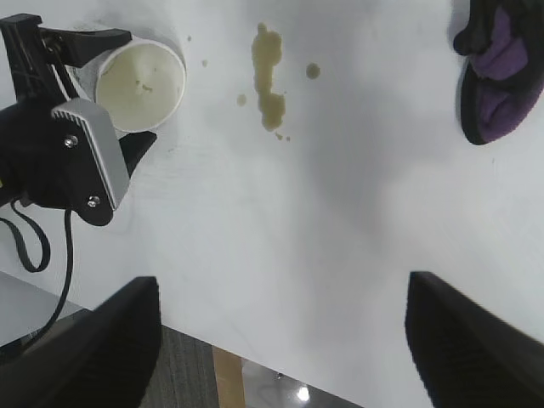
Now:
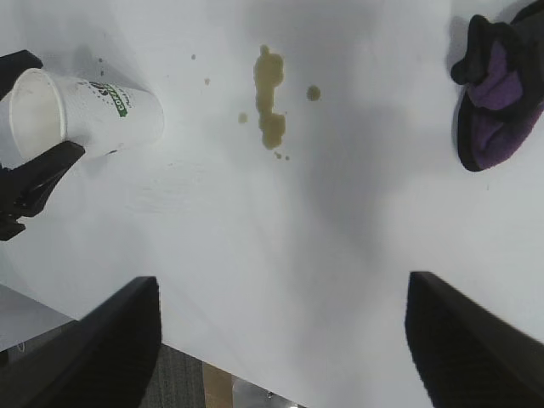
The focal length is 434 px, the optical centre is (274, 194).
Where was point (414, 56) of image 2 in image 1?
[415, 28]
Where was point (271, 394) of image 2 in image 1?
[280, 375]
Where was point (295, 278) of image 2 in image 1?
[299, 260]
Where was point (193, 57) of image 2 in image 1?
[189, 38]
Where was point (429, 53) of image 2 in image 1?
[431, 25]
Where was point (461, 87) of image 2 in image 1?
[464, 59]
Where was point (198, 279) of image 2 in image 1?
[203, 264]
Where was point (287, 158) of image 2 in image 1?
[288, 139]
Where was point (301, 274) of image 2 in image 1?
[305, 256]
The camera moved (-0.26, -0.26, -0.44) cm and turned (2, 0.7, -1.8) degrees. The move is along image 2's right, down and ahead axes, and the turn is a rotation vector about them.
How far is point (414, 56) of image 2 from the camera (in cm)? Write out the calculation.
In image 1: (415, 28)
Lens distortion: small
Without the rotation = (415, 28) rotated by (-2, -0.7, 1.8) degrees = (412, 50)
Disparity in y = 50 - 56 = -6 px, too small to triangulate
Depth ≈ 29.8 cm
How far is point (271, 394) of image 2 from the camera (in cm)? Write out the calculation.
In image 1: (280, 375)
Lens distortion: small
Without the rotation = (280, 375) rotated by (-2, -0.7, 1.8) degrees = (269, 393)
Disparity in x = 269 - 271 = -2 px, too small to triangulate
Depth ≈ 44.2 cm
